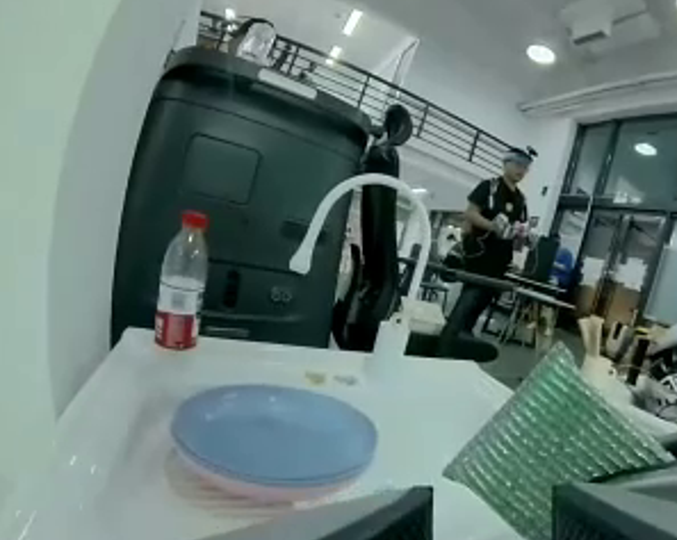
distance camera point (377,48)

around 6.10 m

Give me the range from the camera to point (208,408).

around 0.47 m

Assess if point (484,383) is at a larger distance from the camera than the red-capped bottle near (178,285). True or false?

true

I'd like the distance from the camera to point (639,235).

around 4.19 m

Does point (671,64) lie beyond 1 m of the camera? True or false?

true

